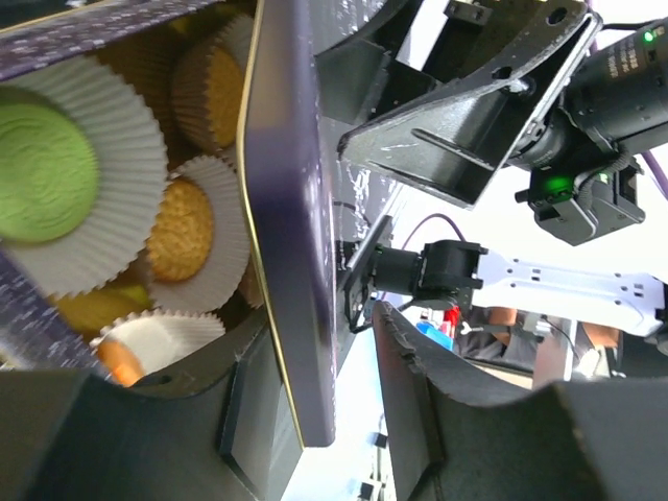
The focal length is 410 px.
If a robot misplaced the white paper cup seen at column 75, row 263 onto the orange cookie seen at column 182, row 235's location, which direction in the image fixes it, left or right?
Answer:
left
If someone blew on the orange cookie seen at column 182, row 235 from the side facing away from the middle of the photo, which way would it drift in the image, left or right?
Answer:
right
